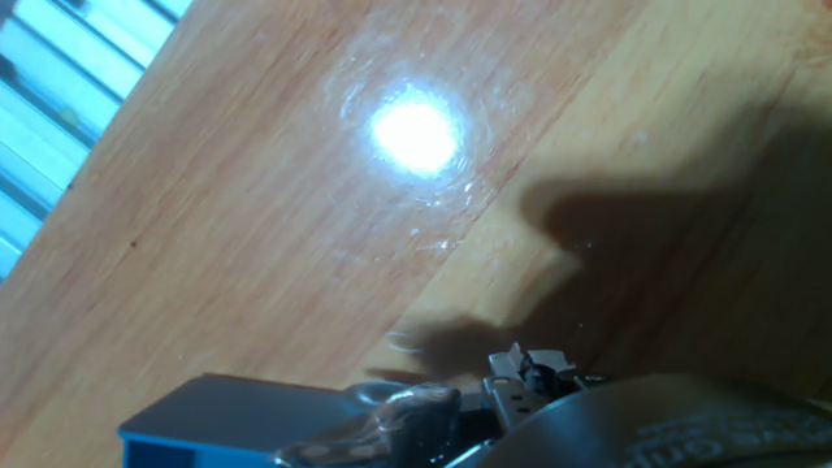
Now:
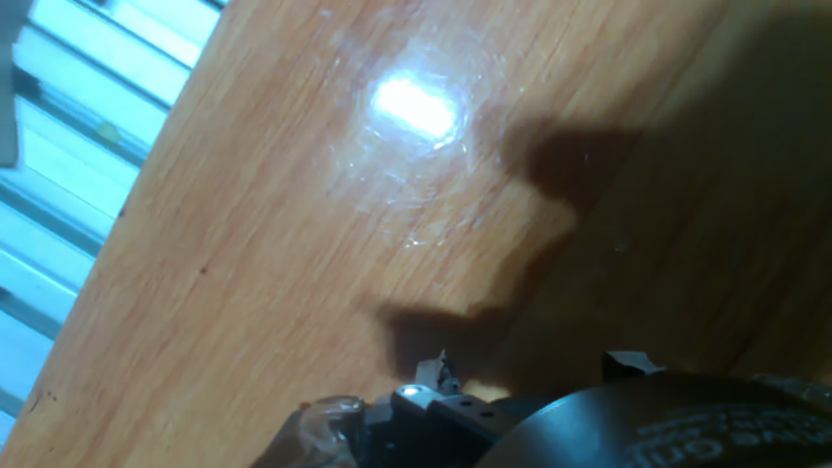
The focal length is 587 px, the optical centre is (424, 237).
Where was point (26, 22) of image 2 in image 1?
[10, 15]
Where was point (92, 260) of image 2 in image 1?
[39, 224]
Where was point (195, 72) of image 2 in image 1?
[147, 73]
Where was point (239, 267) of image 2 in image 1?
[164, 244]
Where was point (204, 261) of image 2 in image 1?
[135, 236]
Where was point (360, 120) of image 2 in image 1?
[282, 129]
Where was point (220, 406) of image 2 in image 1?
[133, 367]
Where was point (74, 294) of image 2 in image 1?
[18, 251]
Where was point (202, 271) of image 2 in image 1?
[132, 244]
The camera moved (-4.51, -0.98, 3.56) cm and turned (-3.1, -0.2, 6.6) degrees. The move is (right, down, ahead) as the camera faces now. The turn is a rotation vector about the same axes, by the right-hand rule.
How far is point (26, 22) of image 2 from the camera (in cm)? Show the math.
Match in image 1: (10, 15)
Lens distortion: small
With the camera's turn undone = (10, 15) rotated by (3.1, 0.2, -6.6) degrees = (-20, 29)
Disparity in x = -20 − 26 = -46 px
Pixels from centre = -20 − 424 = -444 px
Depth = (focal length × move right − pixels from centre × move ahead) / disparity = (587 × (-4.51) − (-444) × 3.56) / (-46) = (-2647.37 − (-1580.64)) / (-46) = -1066.73 / (-46) = 23.2 cm
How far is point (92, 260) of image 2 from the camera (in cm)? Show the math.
Match in image 1: (39, 224)
Lens distortion: small
With the camera's turn undone = (39, 224) rotated by (3.1, 0.2, -6.6) degrees = (41, 237)
Disparity in x = 41 − 92 = -51 px
Pixels from centre = 41 − 424 = -383 px
Depth = (focal length × move right − pixels from centre × move ahead) / disparity = (587 × (-4.51) − (-383) × 3.56) / (-51) = (-2647.37 − (-1363.48)) / (-51) = -1283.89 / (-51) = 25.2 cm
